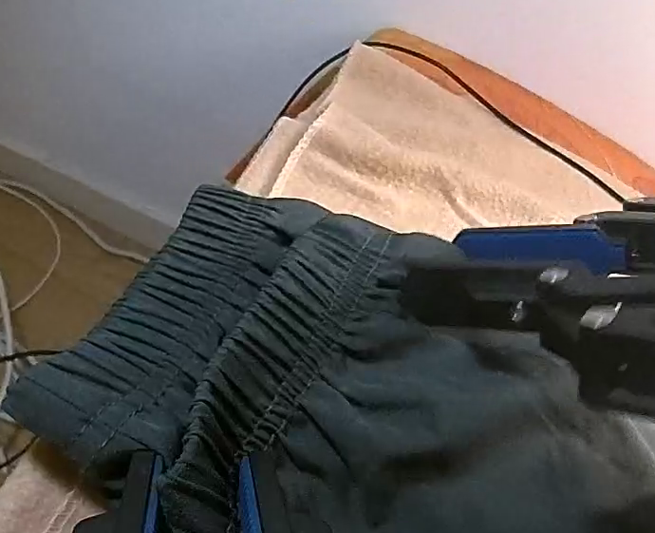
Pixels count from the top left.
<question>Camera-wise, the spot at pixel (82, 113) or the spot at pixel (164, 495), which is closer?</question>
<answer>the spot at pixel (164, 495)</answer>
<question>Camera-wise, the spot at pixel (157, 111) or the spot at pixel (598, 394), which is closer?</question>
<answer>the spot at pixel (598, 394)</answer>
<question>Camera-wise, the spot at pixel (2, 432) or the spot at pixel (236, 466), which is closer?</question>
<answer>the spot at pixel (236, 466)</answer>
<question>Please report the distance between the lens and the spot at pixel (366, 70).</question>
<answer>29.2 cm</answer>
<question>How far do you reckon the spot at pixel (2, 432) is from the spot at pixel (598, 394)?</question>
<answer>45.7 cm</answer>
